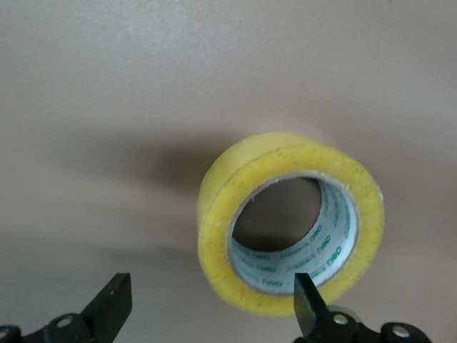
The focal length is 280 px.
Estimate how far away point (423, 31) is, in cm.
18.1
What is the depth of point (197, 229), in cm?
19.4
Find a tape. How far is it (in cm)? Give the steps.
Pixel: (253, 280)
Edges: (198, 224), (383, 224)
Size in the image = 383 - 198 = 185 px
Real size: about 10.8 cm
Depth = focal length * real size / size in the image = 280 * 10.8 / 185 = 16.3 cm
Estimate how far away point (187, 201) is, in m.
0.187
